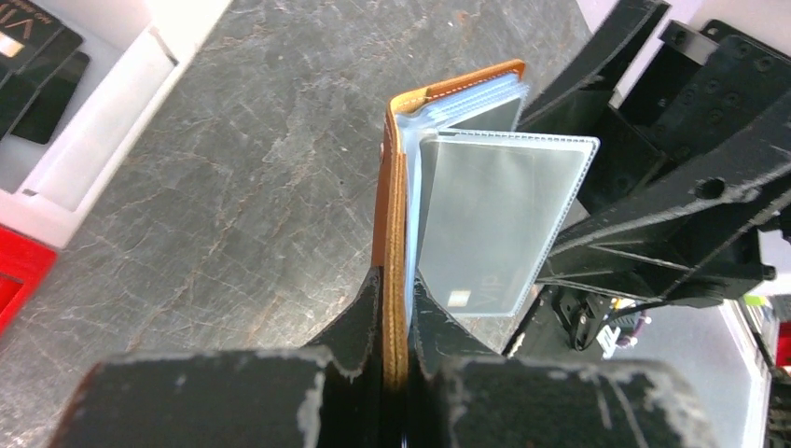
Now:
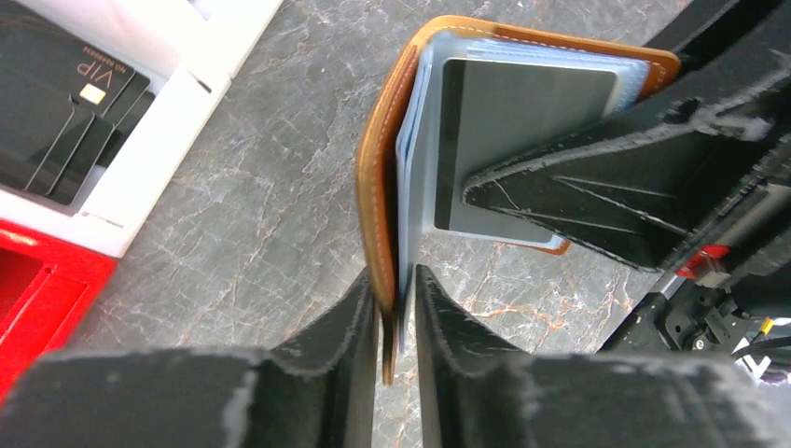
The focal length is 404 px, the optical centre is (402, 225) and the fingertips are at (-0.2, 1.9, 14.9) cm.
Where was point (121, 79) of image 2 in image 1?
[44, 32]
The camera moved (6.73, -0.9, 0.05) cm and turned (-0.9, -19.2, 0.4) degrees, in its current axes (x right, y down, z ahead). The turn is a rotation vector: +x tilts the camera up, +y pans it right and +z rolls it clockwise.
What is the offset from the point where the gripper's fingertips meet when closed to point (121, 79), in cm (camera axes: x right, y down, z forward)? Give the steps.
Same point in image 1: (44, 32)
Lens distortion: small
Without the rotation = (44, 32) rotated by (0.9, 19.2, -0.4) degrees = (233, 64)
Disparity in x = 233 − 121 = 112 px
Pixels from centre = 233 − 402 = -169 px
Depth = (focal length × move right − pixels from centre × move ahead) ÷ disparity = (404 × 6.73 − (-169) × 0.05) ÷ 112 = (2718.92 − (-8.45)) ÷ 112 = 2727.37 ÷ 112 = 24.4 cm
Right of the camera ≈ -17.2 cm
Down from the camera ≈ -8.9 cm
From the fingertips = (right, down, depth) − fingertips = (-17.2, -8.9, 24.4) − (-0.2, 1.9, 14.9) = (-17.0, -10.8, 9.5) cm
Would the fingertips close on that exact spot? no
